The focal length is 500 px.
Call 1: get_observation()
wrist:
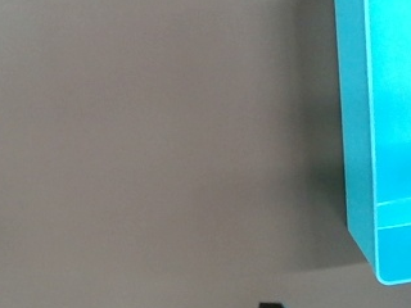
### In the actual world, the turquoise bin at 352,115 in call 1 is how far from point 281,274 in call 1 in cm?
22.3cm

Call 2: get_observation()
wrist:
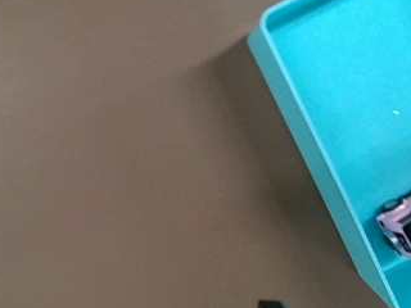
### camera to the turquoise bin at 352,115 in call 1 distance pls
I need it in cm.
56.1cm

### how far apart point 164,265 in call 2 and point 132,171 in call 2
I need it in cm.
10.8cm

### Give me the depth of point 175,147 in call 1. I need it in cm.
58.8cm

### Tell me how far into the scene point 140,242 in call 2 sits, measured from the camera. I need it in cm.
53.6cm

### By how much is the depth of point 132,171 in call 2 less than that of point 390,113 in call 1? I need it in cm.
8.0cm

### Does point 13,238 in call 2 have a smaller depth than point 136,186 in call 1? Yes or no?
Yes

